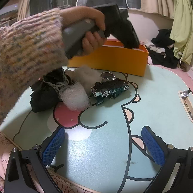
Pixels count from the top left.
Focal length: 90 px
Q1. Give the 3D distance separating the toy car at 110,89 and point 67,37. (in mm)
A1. Looks like 95mm.

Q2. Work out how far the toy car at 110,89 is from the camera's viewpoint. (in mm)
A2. 138mm.

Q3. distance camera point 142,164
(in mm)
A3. It's about 73mm away.

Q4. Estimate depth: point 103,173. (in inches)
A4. Somewhere near 2.8in.

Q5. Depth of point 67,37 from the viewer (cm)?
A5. It's roughly 7.4cm from the lens.

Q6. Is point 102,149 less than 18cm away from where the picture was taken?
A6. yes

